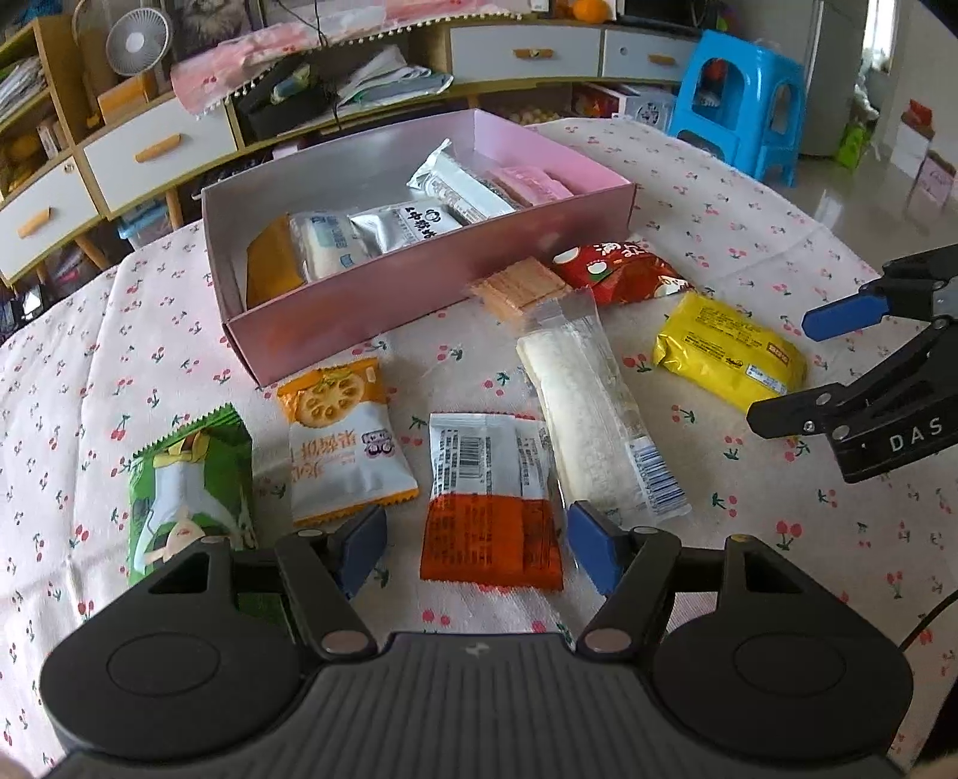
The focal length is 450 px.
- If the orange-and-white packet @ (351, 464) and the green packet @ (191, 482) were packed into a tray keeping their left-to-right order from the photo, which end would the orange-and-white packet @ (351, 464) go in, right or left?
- right
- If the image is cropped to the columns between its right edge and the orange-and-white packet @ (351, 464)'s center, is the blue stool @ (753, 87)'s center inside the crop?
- yes
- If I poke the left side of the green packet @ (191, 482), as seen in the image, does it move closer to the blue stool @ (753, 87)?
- yes
